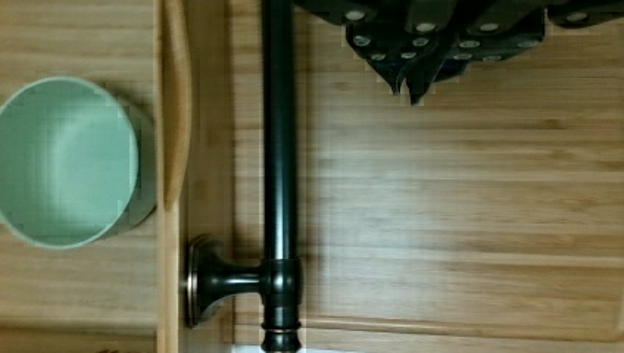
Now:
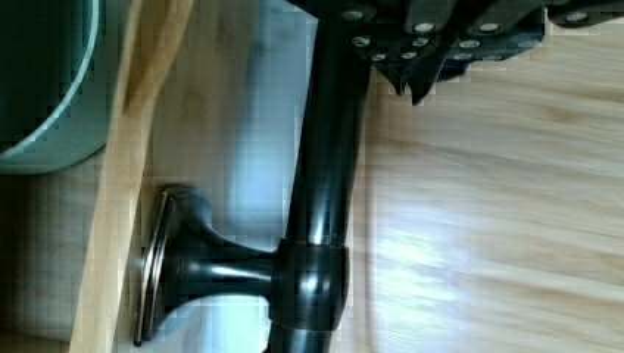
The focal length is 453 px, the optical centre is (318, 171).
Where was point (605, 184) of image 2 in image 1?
[248, 184]
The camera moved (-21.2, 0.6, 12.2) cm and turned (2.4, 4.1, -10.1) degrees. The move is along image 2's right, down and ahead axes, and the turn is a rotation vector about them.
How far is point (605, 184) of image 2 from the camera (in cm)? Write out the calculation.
Same point in image 1: (248, 184)
Lens distortion: small
Without the rotation = (248, 184) rotated by (-2.4, -4.1, 10.1) degrees = (212, 188)
Shift in x = 212 - 605 = -393 px
Pixels from centre = 212 - 318 = -106 px
Depth = (focal length × move right - pixels from centre × move ahead) / shift = (453 × (-21.2) - (-106) × 12.2) / (-393) = (-9603.6 - (-1293.2)) / (-393) = -8310.4 / (-393) = 21.1 cm
